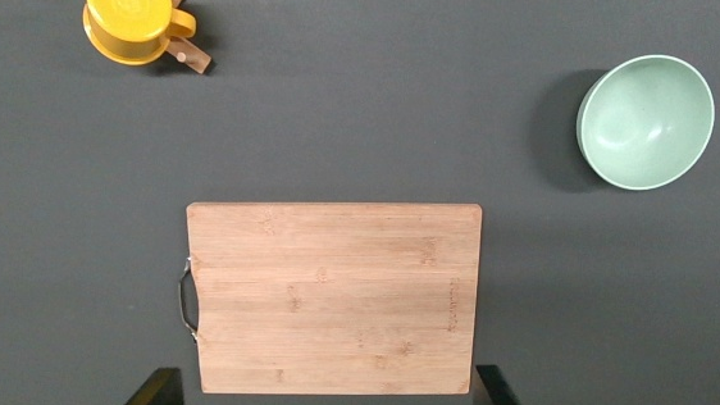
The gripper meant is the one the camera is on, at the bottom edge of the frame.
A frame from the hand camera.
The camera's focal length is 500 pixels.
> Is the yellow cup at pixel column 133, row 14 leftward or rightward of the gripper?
left
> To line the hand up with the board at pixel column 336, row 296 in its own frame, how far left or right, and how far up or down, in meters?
0.020 meters to the left, 0.074 meters down
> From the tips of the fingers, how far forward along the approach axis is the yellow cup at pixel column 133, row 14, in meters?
around 0.273 meters
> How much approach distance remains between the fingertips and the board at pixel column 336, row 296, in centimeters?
around 41.0 centimeters
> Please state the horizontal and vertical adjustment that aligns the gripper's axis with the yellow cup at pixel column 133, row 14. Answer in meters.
0.184 meters to the left, 0.205 meters up
